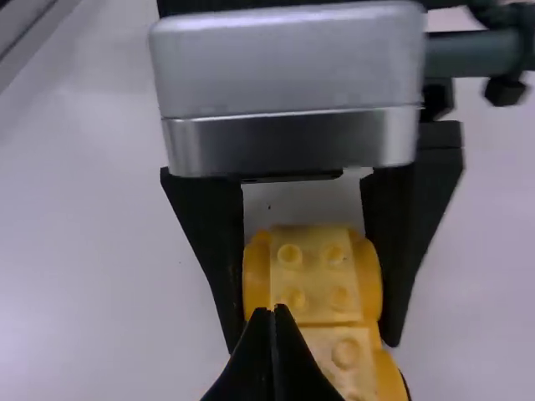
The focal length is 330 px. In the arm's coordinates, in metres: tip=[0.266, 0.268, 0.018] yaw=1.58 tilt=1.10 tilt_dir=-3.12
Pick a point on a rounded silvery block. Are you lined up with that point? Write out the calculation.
Rounded silvery block: at (288, 79)
Spot straight below the gripper: (276, 365)
Error right in the picture ~ 0.006 m
Error up in the picture ~ 0.032 m
Picture right, in the arm's axes = (cos(yaw), sin(yaw)) = (cos(1.58), sin(1.58)) = (-0.009, 1.000)
Picture up, in the arm's axes = (-sin(yaw), cos(yaw)) = (-1.000, -0.009)
Move = error right * picture right + error up * picture up = 0.006 * (-0.009, 1.000) + 0.032 * (-1.000, -0.009) = (-0.032, 0.006) m
New position = tip + move = (0.266, 0.268) + (-0.032, 0.006) = (0.234, 0.274) m
Distance to move = sqrt((-0.032)**2 + 0.006**2) = 0.033 m
Lined up (within 0.02 m)? 0.033 >= 0.02, so no
